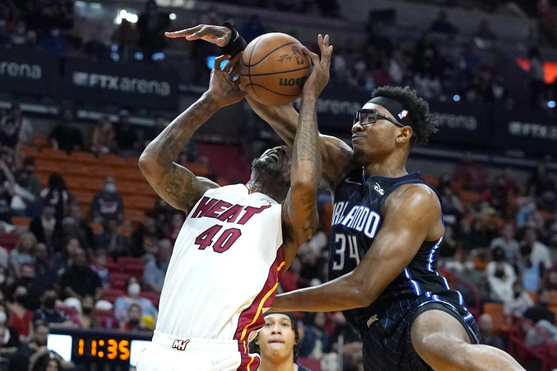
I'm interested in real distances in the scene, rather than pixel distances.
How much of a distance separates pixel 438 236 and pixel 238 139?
43.7 ft

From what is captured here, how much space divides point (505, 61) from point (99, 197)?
1223cm

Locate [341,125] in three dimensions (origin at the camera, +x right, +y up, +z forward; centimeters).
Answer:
(131, 125, 1703)

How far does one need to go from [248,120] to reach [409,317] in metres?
13.3

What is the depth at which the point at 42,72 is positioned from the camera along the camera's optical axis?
49.1 ft

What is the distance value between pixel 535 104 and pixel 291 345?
599 inches

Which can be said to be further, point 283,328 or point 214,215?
point 283,328

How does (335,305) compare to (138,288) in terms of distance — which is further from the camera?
(138,288)

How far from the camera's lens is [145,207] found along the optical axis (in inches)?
575

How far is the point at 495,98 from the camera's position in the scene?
63.1ft

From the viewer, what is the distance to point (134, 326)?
981cm

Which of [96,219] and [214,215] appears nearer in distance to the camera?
[214,215]

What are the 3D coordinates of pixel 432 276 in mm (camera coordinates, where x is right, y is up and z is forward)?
(881, -519, 4680)

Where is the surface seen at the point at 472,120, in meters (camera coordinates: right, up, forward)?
(4.34, 1.46, 18.30)

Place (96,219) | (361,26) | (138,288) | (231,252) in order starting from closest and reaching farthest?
1. (231,252)
2. (138,288)
3. (96,219)
4. (361,26)

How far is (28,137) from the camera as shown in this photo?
14828 millimetres

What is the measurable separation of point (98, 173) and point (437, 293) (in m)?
10.9

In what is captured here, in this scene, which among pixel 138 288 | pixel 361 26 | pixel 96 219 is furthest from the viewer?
pixel 361 26

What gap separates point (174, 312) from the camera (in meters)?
4.18

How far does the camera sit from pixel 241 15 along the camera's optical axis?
727 inches

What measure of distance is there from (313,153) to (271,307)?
2.95ft

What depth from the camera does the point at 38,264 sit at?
35.4 ft

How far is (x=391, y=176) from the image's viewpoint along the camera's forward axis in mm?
4844
